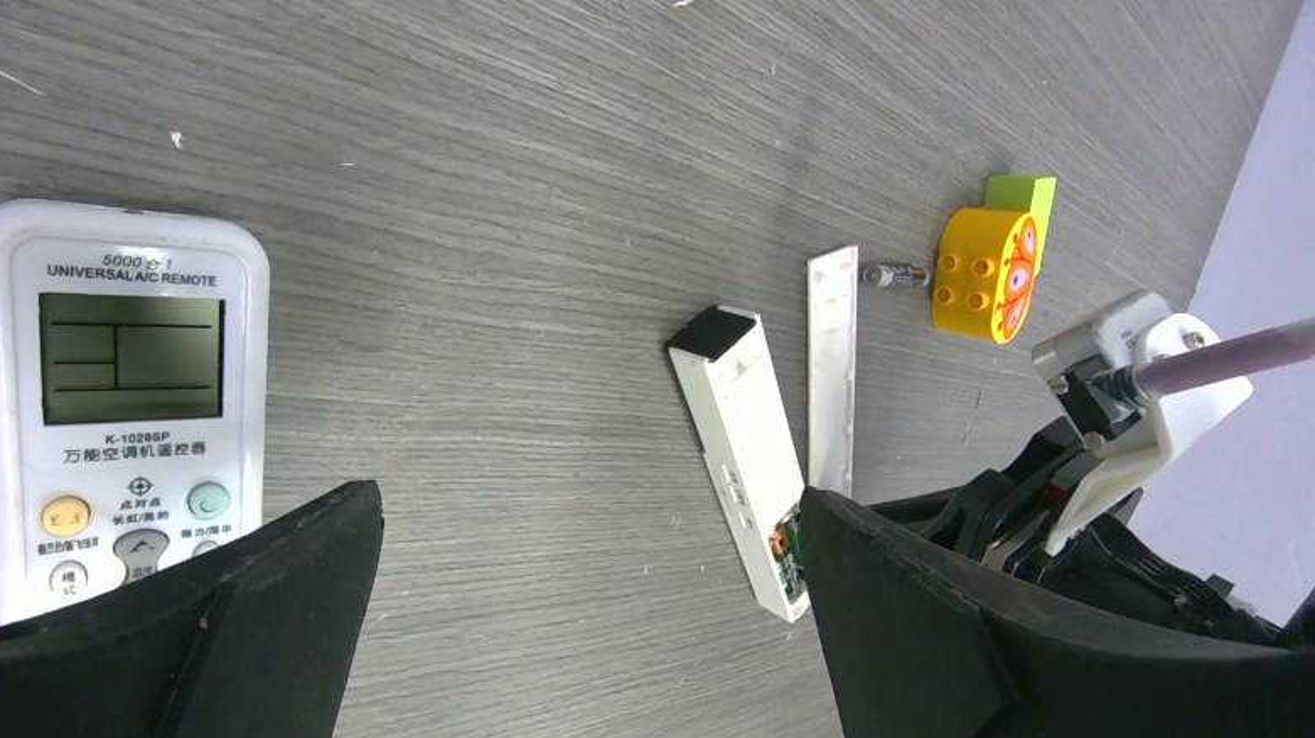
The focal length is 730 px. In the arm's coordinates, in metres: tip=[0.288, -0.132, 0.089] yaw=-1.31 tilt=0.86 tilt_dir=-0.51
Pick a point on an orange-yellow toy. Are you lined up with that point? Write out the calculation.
Orange-yellow toy: at (995, 235)
Going straight down, the gripper lands at: (418, 408)
Error right in the picture: about 0.279 m
Error up in the picture: about 0.039 m
Picture right, in the arm's axes = (cos(yaw), sin(yaw)) = (cos(-1.31), sin(-1.31)) = (0.258, -0.966)
Picture up, in the arm's axes = (-sin(yaw), cos(yaw)) = (0.966, 0.258)
Move = error right * picture right + error up * picture up = 0.279 * (0.258, -0.966) + 0.039 * (0.966, 0.258) = (0.110, -0.259) m
New position = tip + move = (0.288, -0.132) + (0.110, -0.259) = (0.398, -0.391) m
Distance to move = sqrt(0.110^2 + (-0.259)^2) = 0.281 m
Lined up (within 0.02 m)? 0.281 >= 0.02, so no
